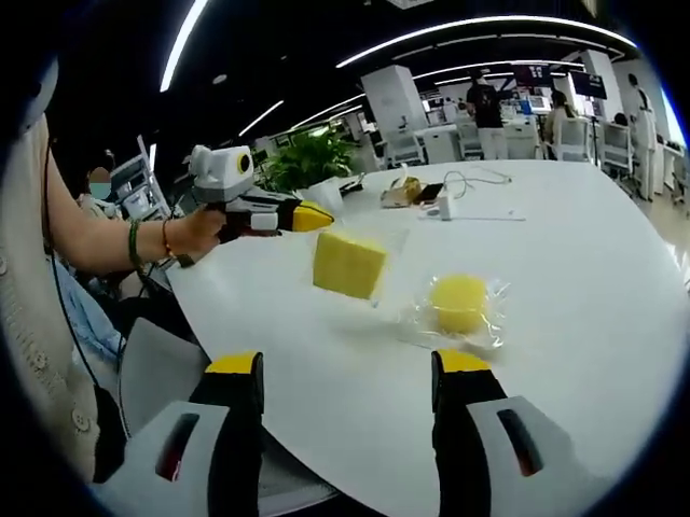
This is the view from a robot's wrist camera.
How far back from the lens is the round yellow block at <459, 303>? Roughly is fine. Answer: Around 26 centimetres.
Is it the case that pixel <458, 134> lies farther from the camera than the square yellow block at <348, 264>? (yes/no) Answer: yes
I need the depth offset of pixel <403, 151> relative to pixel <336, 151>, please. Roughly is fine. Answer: Pixel <403, 151> sits 235 centimetres further back.
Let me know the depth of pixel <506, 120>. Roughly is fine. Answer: Depth: 204 centimetres.
